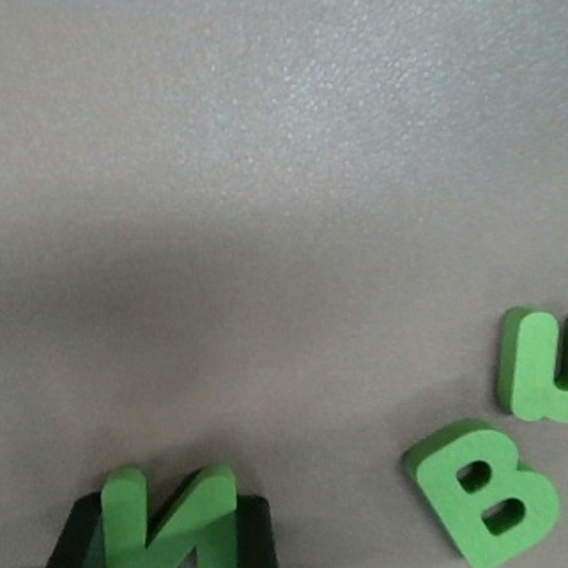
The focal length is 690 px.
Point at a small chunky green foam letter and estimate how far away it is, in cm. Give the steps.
Location: (498, 508)
Endpoints: (446, 427), (526, 549)
Apparent size = √((526 - 446)² + (549 - 427)²) = 146 px
True size ≈ 3.3 cm
Depth = focal length × true size / apparent size = 690 × 3.3 / 146 = 15.6 cm
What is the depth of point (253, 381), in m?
0.151
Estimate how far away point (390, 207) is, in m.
0.146
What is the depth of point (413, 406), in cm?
15.3
